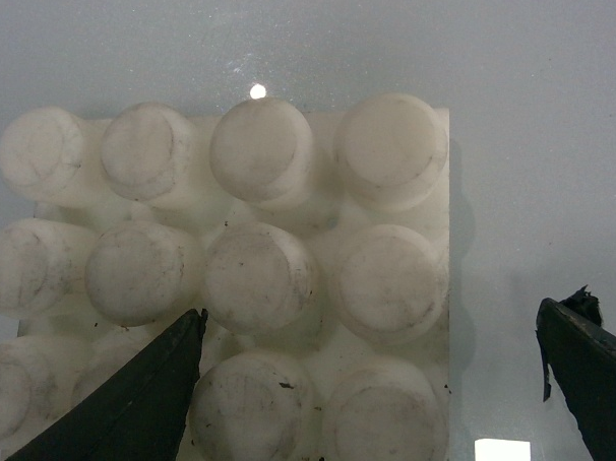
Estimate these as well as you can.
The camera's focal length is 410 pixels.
### Across and up/down, how far is the studs at x=259, y=274 from where the TCP is pointing (m)?
0.021m left, 0.013m up

